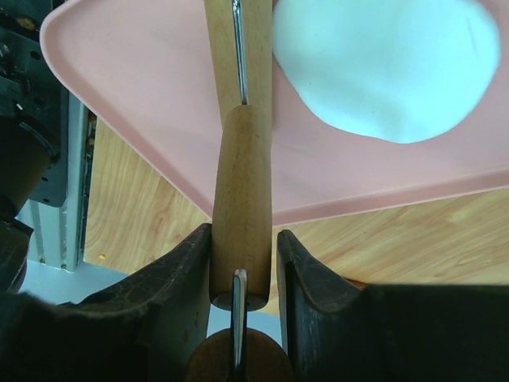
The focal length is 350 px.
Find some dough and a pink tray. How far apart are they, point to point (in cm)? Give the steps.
Dough: pixel (390, 65), depth ≈ 18.7 cm
Pink tray: pixel (138, 105), depth ≈ 23.8 cm
Gap in the image plane ≈ 15.4 cm
Depth gap = 23.8 − 18.7 = 5.1 cm
Distance = √(gap in the image plane² + depth gap²) = √(15.4² + 5.1²) = 16.2 cm
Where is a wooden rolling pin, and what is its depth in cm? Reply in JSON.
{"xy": [242, 191], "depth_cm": 14.0}
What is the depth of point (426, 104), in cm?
19.6
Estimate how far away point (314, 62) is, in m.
0.194
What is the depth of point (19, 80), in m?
0.227
